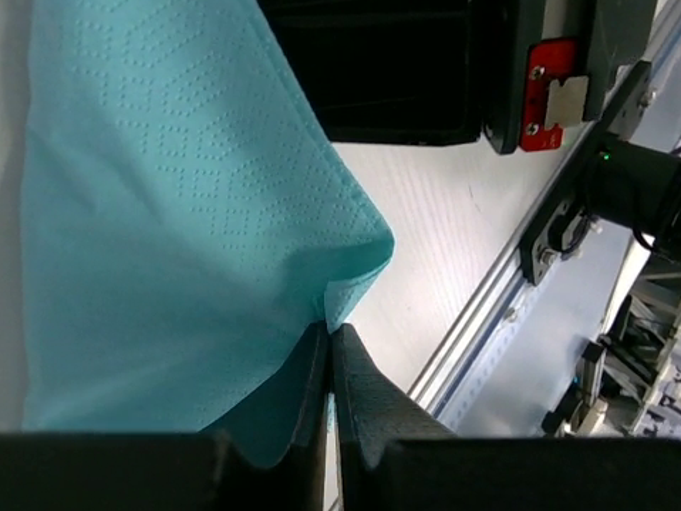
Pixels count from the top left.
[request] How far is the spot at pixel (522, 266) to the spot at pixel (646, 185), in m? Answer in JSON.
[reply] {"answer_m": 0.107}
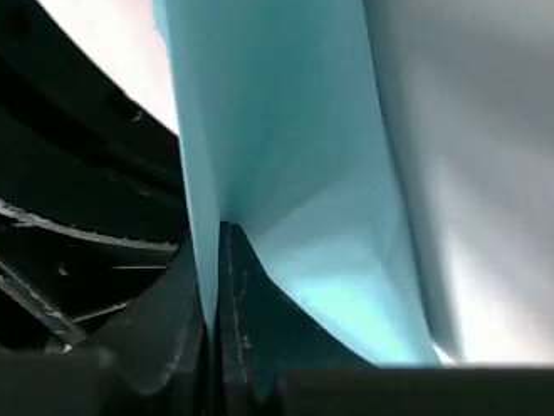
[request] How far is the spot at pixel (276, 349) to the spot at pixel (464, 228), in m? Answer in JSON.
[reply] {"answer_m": 0.095}
